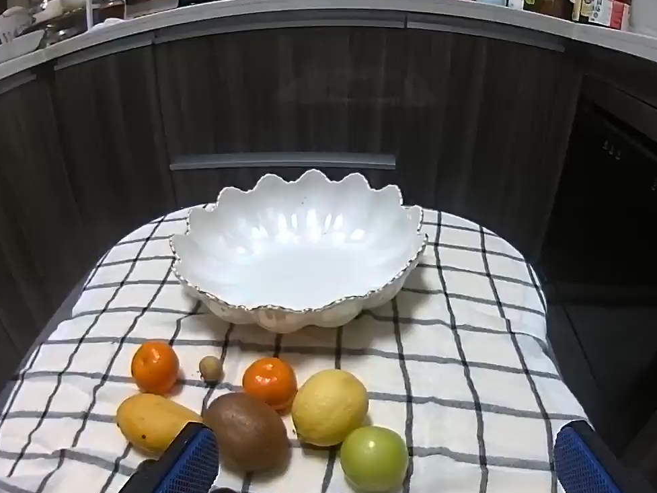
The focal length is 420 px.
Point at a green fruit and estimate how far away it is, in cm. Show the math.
Position in the image: (373, 456)
Endpoints: (339, 459), (407, 459)
Size in pixels = 407 − 339 = 68 px
Actual size ≈ 4.7 cm
Distance from the camera = focal length × actual size / size in pixels = 420 × 4.7 / 68 = 29.0 cm
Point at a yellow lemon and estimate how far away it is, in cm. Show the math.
Position in the image: (332, 401)
Endpoints: (297, 433), (359, 381)
Size in pixels = √((359 − 297)² + (433 − 381)²) = 81 px
Actual size ≈ 6.1 cm
Distance from the camera = focal length × actual size / size in pixels = 420 × 6.1 / 81 = 31.6 cm
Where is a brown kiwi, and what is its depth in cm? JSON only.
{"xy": [250, 431], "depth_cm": 26.9}
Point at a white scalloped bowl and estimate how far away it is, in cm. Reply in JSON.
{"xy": [284, 255], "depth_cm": 51.1}
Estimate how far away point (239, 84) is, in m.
0.819
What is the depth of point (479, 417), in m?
0.340
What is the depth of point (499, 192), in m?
0.986
